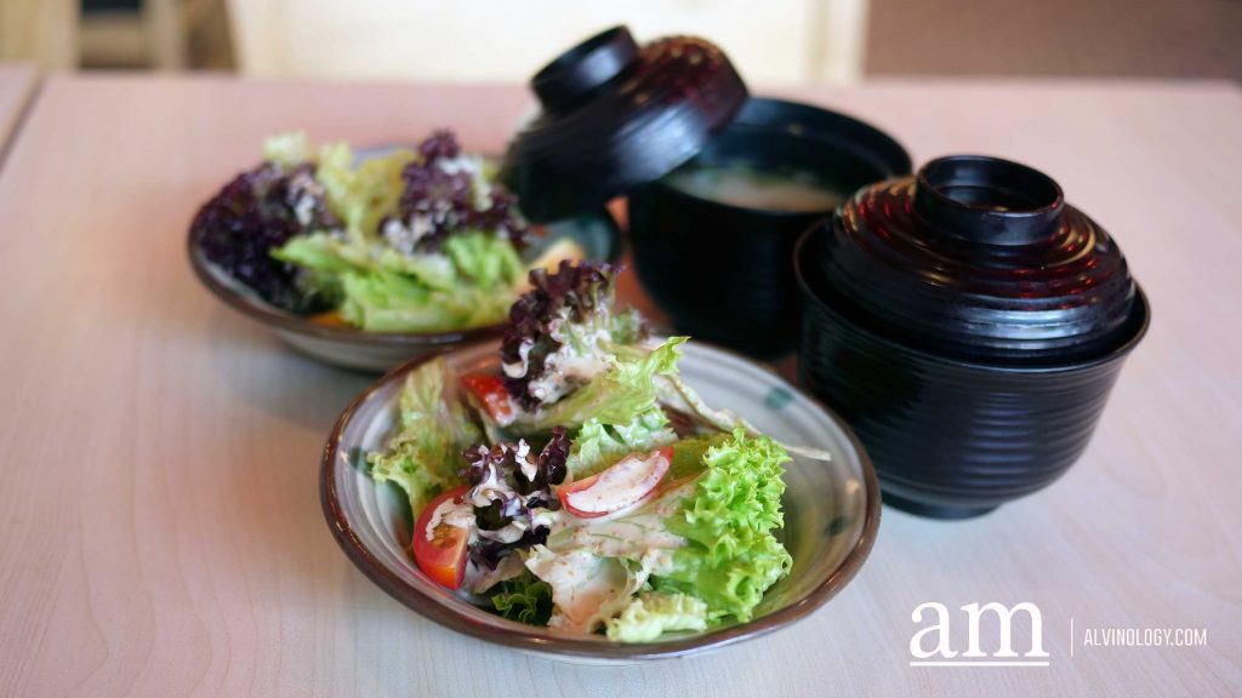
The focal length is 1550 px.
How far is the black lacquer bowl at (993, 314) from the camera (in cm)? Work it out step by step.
Edges: (973, 155), (973, 516)
Physical size: about 11.7 cm
Apparent size = 516 - 155 = 361 px
Distance = focal length * physical size / apparent size = 1550 * 11.7 / 361 = 50.2 cm
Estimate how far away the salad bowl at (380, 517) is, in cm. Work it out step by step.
Edges: (330, 531), (876, 479)
Physical size: about 17.3 cm
Apparent size = sqrt((876 - 330)^2 + (531 - 479)^2) = 548 px
Distance = focal length * physical size / apparent size = 1550 * 17.3 / 548 = 48.9 cm
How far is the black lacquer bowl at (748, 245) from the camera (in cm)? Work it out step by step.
Edges: (821, 106), (676, 330)
Physical size: about 10.4 cm
Apparent size = sqrt((821 - 676)^2 + (330 - 106)^2) = 267 px
Distance = focal length * physical size / apparent size = 1550 * 10.4 / 267 = 60.4 cm
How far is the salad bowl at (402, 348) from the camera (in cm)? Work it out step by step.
Edges: (190, 267), (623, 259)
Physical size: about 15.9 cm
Apparent size = sqrt((623 - 190)^2 + (267 - 259)^2) = 433 px
Distance = focal length * physical size / apparent size = 1550 * 15.9 / 433 = 56.9 cm
